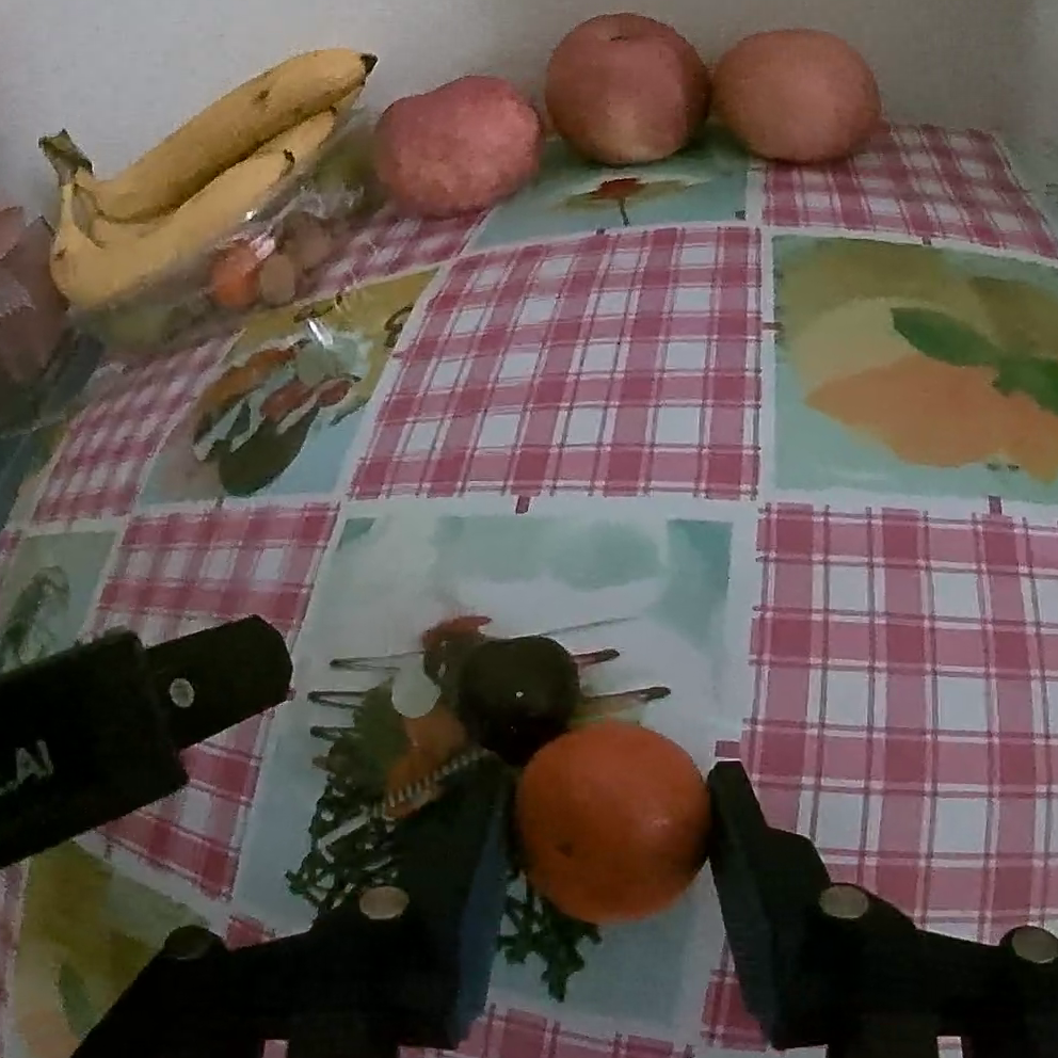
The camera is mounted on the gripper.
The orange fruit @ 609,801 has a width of 0.033 m.
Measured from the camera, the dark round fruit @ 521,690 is 0.131 m away.
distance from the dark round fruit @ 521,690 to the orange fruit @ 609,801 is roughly 0.036 m
